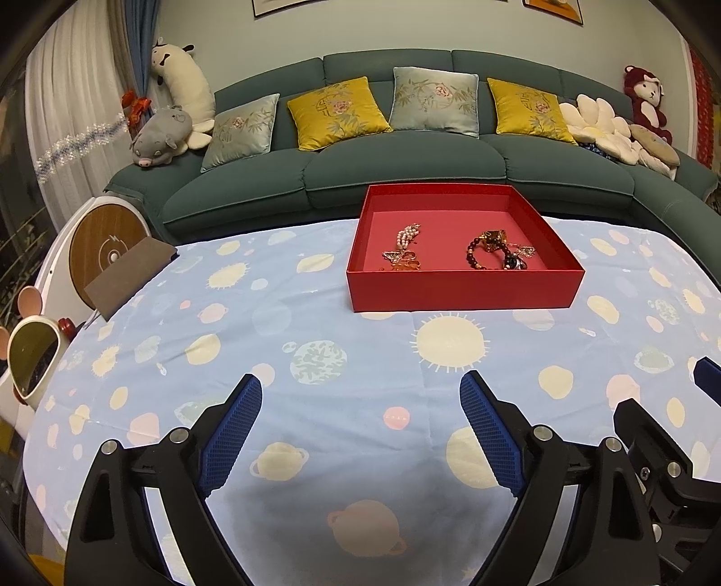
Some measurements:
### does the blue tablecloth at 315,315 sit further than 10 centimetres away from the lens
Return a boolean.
True

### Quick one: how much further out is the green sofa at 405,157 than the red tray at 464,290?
Around 58.9 centimetres

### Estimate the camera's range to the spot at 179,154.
Around 103.2 centimetres

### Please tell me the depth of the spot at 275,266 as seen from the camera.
Around 36.8 centimetres

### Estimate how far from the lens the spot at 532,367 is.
Around 20.2 centimetres

